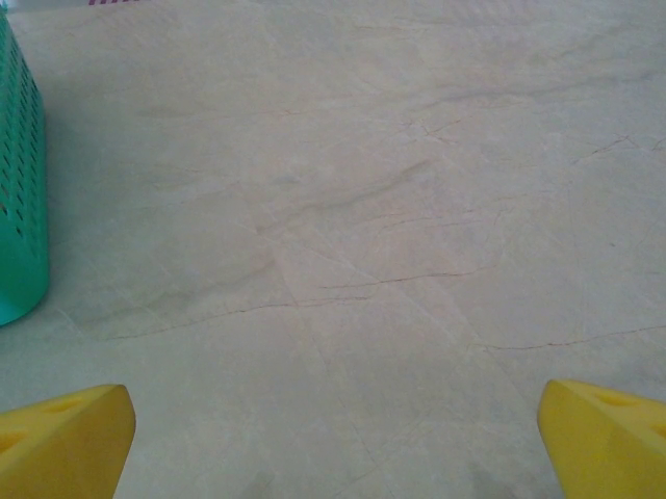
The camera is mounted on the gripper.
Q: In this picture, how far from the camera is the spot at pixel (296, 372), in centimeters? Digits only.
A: 15.4
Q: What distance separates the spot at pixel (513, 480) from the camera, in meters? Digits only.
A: 0.125
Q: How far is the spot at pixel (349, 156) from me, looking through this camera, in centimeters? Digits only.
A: 22.2
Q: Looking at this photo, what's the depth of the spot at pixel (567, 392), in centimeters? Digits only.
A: 8.3
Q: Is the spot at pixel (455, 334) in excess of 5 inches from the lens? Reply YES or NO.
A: YES
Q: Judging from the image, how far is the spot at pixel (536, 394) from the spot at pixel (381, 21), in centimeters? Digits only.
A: 28.3
